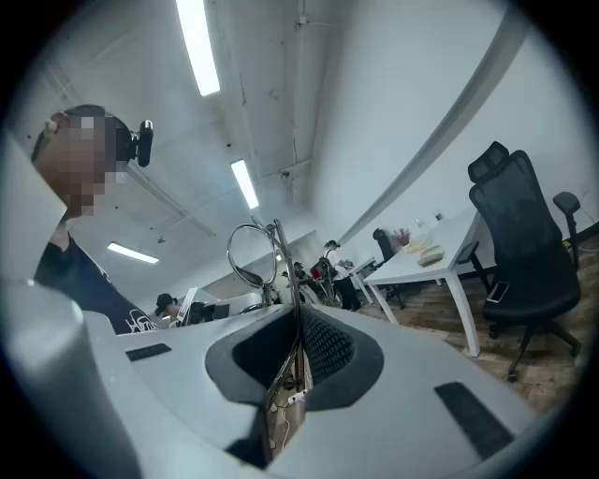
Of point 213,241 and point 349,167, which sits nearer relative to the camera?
point 349,167

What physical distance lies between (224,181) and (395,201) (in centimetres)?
293.1

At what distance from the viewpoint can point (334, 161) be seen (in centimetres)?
217.2

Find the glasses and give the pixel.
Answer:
(252, 254)

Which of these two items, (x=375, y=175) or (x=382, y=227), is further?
(x=382, y=227)

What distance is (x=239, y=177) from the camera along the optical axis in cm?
192.8

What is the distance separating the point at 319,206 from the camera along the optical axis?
11.546 ft

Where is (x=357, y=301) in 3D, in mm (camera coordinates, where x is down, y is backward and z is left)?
(1363, -2702, -1195)

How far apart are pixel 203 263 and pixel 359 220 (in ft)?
13.02

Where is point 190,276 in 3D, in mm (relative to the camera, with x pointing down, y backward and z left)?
(1078, -3215, 2988)

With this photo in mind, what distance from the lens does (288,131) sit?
2125 mm

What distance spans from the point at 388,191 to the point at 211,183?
299.6 cm

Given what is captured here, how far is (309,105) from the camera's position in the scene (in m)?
1.64

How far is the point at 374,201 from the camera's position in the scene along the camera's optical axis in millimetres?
1839

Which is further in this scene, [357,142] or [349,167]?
[349,167]

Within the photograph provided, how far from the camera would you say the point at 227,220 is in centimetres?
348.2

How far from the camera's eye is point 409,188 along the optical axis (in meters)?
1.38

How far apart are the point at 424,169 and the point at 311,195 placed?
2.75m
